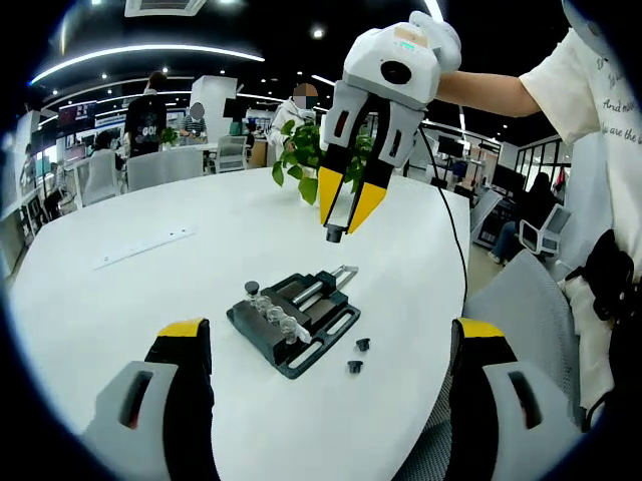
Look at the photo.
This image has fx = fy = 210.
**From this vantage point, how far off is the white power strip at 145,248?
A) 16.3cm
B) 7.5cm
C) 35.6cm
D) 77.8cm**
C) 35.6cm

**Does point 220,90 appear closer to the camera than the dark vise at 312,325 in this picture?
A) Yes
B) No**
B) No

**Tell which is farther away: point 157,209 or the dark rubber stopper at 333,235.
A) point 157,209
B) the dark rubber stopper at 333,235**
A) point 157,209

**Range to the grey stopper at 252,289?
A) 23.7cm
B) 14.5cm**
A) 23.7cm

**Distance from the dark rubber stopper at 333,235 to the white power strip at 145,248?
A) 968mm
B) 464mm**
B) 464mm

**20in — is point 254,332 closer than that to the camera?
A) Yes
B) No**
A) Yes

